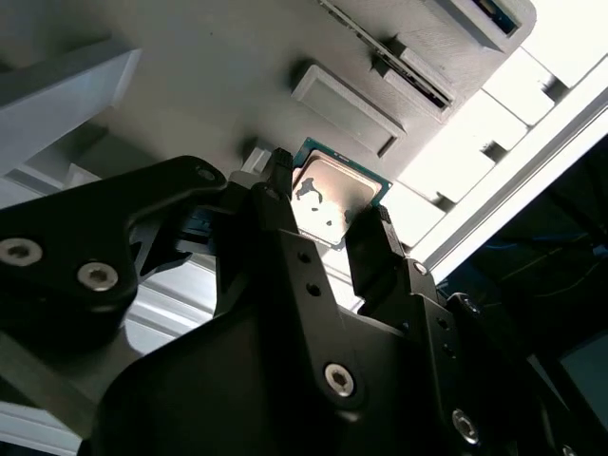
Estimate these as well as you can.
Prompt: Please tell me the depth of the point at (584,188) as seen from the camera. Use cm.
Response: around 111.7 cm

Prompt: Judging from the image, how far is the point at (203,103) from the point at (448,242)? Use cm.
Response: around 17.0 cm

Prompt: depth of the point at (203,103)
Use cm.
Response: around 18.6 cm

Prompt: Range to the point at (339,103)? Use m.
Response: around 0.176 m

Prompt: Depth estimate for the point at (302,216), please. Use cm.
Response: around 14.9 cm

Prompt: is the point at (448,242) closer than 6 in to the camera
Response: no

